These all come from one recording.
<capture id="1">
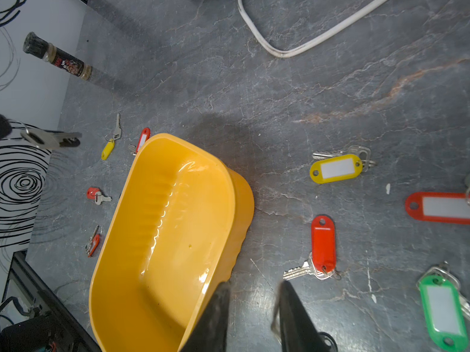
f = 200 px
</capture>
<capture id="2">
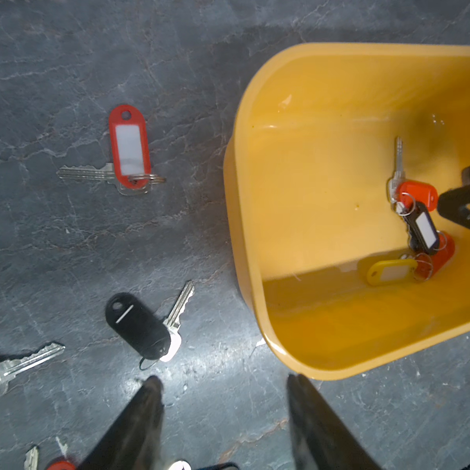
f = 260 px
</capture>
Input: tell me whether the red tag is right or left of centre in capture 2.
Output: Left
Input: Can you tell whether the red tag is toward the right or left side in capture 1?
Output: Right
